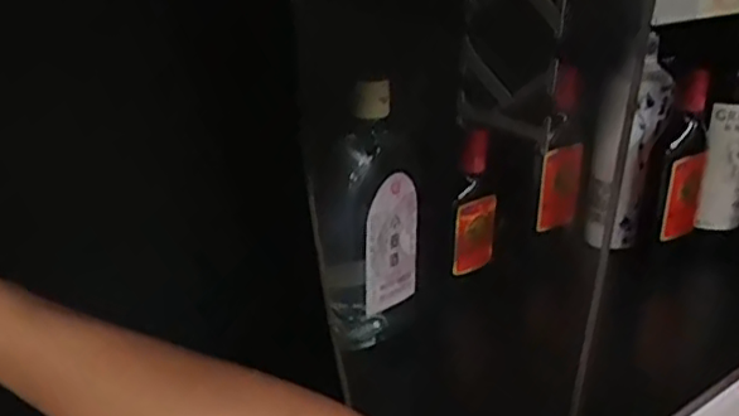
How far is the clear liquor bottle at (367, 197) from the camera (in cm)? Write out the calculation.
Edge pixels: (374, 78), (368, 347)
Actual size ≈ 22.2 cm
Apparent size = √((374 - 368)² + (347 - 78)²) = 269 px
Focal length ≈ 760 px
Distance from the camera = focal length · actual size / apparent size = 760 · 22.2 / 269 = 62.7 cm
